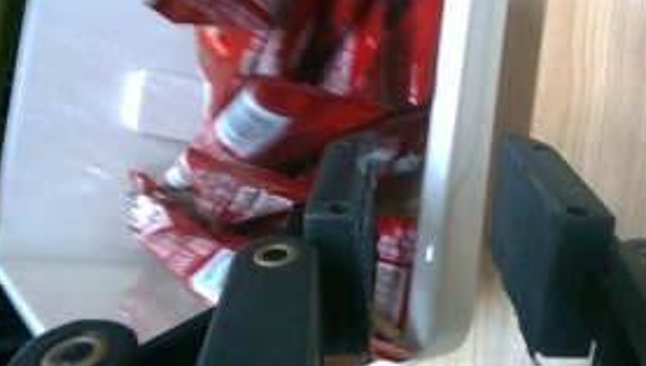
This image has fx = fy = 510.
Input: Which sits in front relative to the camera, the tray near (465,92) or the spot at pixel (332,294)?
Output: That would be the spot at pixel (332,294).
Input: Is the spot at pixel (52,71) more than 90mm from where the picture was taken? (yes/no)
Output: yes
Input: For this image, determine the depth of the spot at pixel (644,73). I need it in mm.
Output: 122mm.
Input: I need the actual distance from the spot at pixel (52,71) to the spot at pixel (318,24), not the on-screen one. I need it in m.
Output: Straight line: 0.121m.
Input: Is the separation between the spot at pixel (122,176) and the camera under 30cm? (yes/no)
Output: yes
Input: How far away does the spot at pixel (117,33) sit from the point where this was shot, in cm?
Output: Close to 21.0cm.
